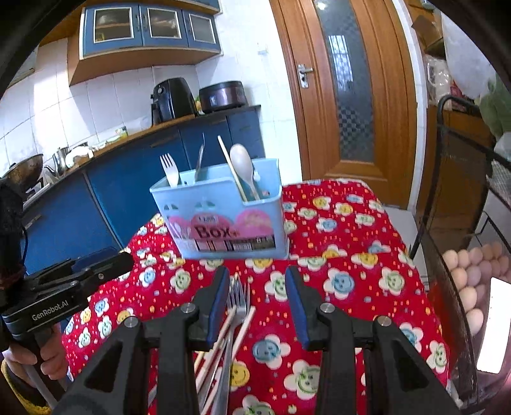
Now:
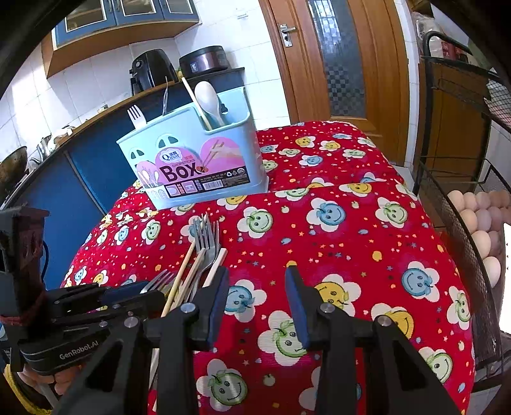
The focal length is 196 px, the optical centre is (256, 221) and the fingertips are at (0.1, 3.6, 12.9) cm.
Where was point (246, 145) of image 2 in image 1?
[277, 218]
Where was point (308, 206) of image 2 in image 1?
[325, 275]
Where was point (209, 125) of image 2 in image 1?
[244, 195]
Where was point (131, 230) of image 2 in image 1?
[158, 274]
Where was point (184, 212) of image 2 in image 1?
[213, 268]
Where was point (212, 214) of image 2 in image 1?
[241, 274]
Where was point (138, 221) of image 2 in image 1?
[165, 267]
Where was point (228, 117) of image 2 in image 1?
[260, 185]
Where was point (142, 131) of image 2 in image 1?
[179, 189]
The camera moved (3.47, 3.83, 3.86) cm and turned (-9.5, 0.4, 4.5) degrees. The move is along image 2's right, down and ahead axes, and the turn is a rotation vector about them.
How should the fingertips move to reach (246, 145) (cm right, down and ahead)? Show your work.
In image 1: (277, 218)
Lens distortion: too large to triangulate
Depth by eye ≈ 21.0 cm
Right of the camera ≈ -1.1 cm
Down from the camera ≈ -8.7 cm
From the fingertips = (right, down, depth) - fingertips = (-1.1, -8.7, 21.0) - (0.1, 3.6, 12.9) = (-1.2, -12.3, 8.1) cm
Between the fingers? no
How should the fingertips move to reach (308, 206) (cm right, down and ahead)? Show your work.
In image 1: (325, 275)
Lens distortion: too large to triangulate
Depth by eye ≈ 19.6 cm
Right of the camera ≈ 5.4 cm
Down from the camera ≈ -1.6 cm
From the fingertips = (right, down, depth) - fingertips = (5.4, -1.6, 19.6) - (0.1, 3.6, 12.9) = (5.3, -5.2, 6.7) cm
Between the fingers? no
